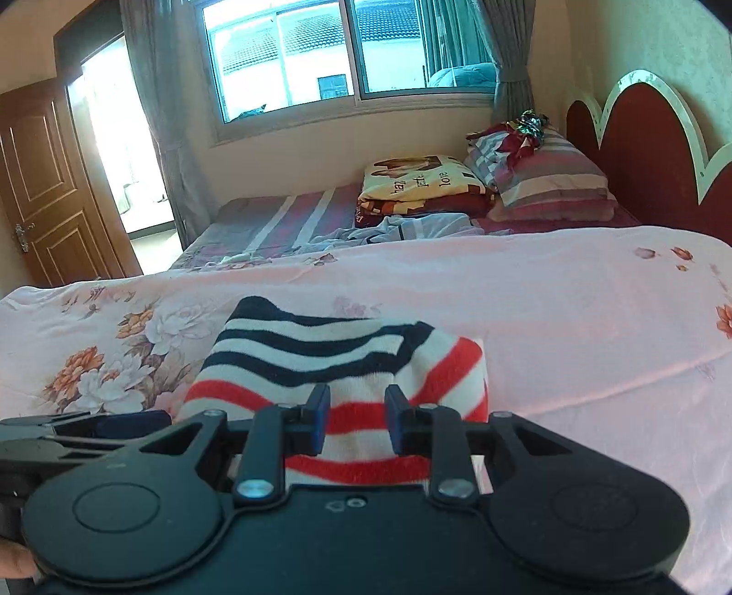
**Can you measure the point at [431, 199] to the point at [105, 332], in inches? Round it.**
43

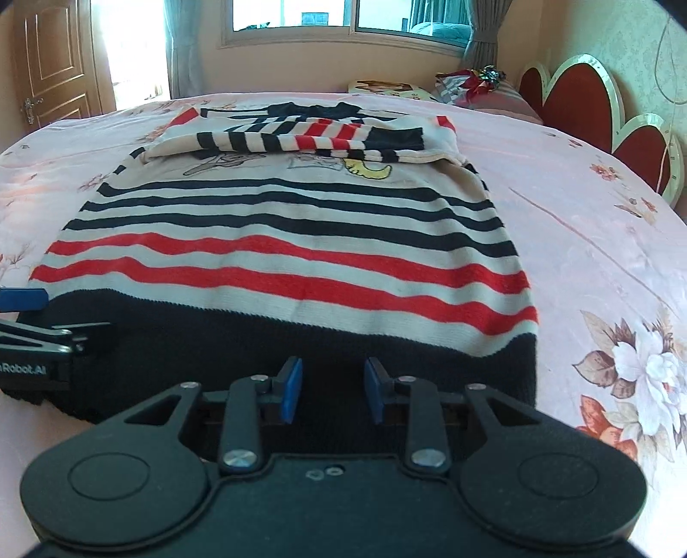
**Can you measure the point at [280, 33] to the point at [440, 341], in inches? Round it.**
86

